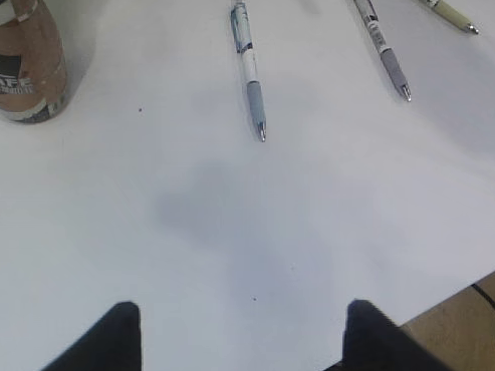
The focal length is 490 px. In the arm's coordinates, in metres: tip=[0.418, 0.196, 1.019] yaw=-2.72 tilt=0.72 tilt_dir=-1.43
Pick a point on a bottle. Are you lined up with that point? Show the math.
Bottle: at (11, 36)
Going straight down, the gripper lands at: (157, 359)
Gap right in the picture ≈ -0.102 m
Gap up in the picture ≈ 0.180 m
Picture right, in the arm's axes = (cos(yaw), sin(yaw)) = (cos(-2.72), sin(-2.72)) = (-0.912, -0.409)
Picture up, in the arm's axes = (-sin(yaw), cos(yaw)) = (0.409, -0.912)
Move = gap right * picture right + gap up * picture up = -0.102 * (-0.912, -0.409) + 0.180 * (0.409, -0.912) = (0.167, -0.122) m
Goal = tip + move = (0.418, 0.196) + (0.167, -0.122) = (0.585, 0.074) m
Distance to move = sqrt(0.167^2 + (-0.122)^2) = 0.207 m
Lined up (within 0.02 m)? 0.207 >= 0.02, so no
